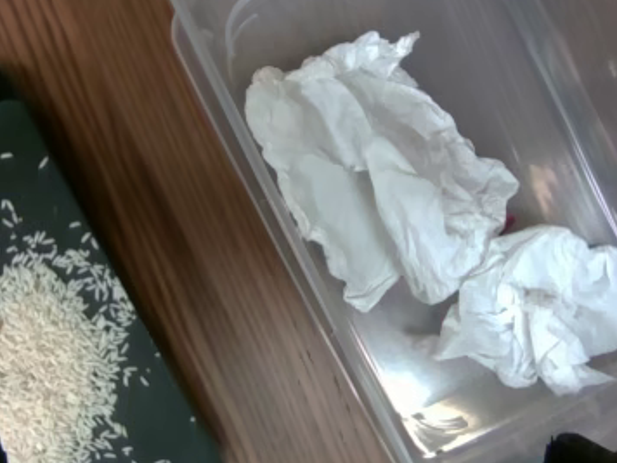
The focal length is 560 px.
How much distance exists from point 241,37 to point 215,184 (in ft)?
0.277

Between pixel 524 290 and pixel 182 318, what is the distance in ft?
0.617

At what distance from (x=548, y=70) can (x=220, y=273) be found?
0.728ft

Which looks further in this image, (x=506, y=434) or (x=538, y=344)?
(x=506, y=434)

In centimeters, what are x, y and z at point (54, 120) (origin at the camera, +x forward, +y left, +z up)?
(31.5, 14.5, 6.3)

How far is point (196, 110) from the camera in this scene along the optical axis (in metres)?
0.321

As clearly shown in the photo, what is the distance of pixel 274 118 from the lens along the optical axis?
26.0cm

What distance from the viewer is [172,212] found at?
319mm

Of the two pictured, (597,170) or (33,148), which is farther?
(597,170)

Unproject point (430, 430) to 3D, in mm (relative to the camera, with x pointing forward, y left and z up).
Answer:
(328, -71, -117)

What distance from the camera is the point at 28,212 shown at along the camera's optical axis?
31.0 cm

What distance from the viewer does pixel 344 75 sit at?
252 mm

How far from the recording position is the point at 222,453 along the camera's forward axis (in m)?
0.320

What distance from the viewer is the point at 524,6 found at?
1.093 ft

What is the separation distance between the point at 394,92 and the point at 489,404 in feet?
0.617

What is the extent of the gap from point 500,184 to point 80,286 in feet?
0.772

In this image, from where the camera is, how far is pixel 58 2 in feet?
1.038

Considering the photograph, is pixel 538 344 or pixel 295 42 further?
pixel 295 42

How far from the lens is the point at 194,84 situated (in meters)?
0.318

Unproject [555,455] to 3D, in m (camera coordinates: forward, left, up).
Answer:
(0.094, -0.041, -0.037)

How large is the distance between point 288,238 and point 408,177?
73 millimetres
